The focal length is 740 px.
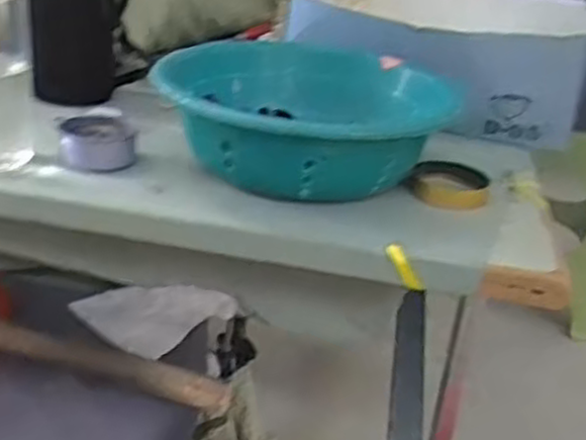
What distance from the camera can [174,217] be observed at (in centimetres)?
57.8

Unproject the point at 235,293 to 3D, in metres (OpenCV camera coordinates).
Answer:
(-0.060, 0.078, 0.780)

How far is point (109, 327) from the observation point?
0.74 metres

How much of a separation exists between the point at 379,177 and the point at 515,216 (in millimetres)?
125

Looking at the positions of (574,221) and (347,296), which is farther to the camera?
(574,221)

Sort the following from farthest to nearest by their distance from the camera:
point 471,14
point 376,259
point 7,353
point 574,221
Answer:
point 574,221 → point 471,14 → point 7,353 → point 376,259

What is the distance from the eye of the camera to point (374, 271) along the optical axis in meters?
0.57

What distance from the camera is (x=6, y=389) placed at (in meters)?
0.65

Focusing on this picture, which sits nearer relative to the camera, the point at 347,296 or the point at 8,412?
the point at 8,412

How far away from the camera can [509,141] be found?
808mm

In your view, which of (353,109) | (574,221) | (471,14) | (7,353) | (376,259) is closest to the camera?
(376,259)

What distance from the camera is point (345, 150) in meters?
0.58

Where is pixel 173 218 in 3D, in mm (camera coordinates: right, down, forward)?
(-94, -1, 579)

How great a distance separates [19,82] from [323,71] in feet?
0.98

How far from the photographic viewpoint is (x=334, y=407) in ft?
4.56

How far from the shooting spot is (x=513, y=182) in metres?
0.72

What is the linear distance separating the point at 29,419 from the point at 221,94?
36.0 cm

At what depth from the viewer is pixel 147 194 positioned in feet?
1.99

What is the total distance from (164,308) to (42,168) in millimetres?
191

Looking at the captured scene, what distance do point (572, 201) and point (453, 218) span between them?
128.1cm

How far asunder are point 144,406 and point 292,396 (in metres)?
0.88

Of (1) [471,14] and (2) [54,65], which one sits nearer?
(2) [54,65]

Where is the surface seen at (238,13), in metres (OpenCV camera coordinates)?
(-0.081, -0.308, 1.121)
